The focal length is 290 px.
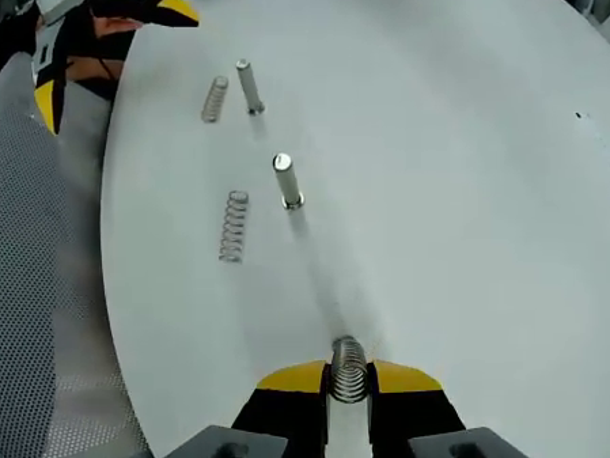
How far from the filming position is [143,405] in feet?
0.572

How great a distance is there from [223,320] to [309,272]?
71mm

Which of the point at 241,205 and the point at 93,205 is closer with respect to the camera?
the point at 241,205

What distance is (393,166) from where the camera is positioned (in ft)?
0.733

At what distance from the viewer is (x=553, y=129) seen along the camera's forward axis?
23.1cm

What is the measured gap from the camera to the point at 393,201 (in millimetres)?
213

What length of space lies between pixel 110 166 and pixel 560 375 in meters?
0.482

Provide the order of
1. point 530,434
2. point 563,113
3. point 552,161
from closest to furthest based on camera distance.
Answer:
point 530,434
point 552,161
point 563,113

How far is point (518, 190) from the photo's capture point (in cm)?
20.9

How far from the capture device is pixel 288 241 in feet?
0.687

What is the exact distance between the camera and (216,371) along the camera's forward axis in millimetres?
182

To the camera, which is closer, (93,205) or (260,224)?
(260,224)

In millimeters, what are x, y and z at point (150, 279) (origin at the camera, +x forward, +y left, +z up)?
(208, 127, -39)

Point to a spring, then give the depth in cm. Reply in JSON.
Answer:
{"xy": [351, 370], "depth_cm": 10.9}

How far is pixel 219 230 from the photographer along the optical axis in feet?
0.711

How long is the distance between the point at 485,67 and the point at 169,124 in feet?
1.229

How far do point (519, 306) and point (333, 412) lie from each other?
0.544 ft

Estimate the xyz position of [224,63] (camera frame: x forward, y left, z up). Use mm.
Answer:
(286, 98, 191)
